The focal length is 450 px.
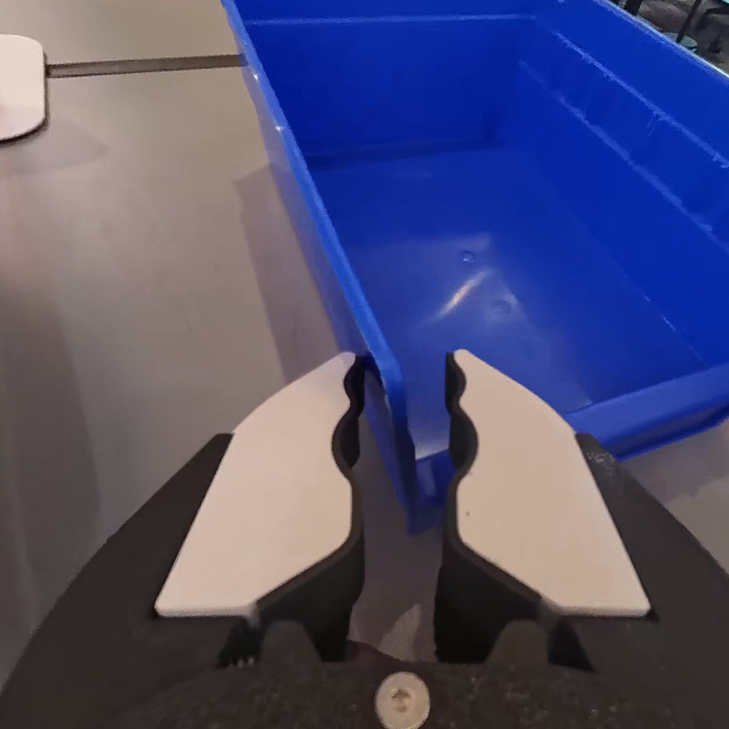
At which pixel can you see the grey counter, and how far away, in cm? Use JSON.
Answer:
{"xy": [106, 289], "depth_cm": 25.4}

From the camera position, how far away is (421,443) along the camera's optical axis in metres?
0.20

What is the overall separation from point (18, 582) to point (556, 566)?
0.19m

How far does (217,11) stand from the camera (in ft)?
1.61

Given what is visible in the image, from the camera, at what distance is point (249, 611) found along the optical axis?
6.2cm

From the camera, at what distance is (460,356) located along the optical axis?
0.390ft

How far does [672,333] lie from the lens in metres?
0.24

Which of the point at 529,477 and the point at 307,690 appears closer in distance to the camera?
the point at 307,690

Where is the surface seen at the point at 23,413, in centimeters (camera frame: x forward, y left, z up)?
(20.7, 14.3, -2.3)

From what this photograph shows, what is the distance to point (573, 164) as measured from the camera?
29.6 centimetres

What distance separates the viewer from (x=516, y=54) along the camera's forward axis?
32.0 centimetres

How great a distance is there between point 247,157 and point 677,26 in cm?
375.1

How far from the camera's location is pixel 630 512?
7.0 centimetres

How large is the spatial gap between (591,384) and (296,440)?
18.1 centimetres

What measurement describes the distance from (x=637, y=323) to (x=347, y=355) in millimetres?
203

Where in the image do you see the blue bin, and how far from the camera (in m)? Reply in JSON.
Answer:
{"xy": [540, 225], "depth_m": 0.295}

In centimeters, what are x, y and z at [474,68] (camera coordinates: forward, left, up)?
(32.0, -8.0, 20.5)

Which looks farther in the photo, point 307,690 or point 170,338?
point 170,338
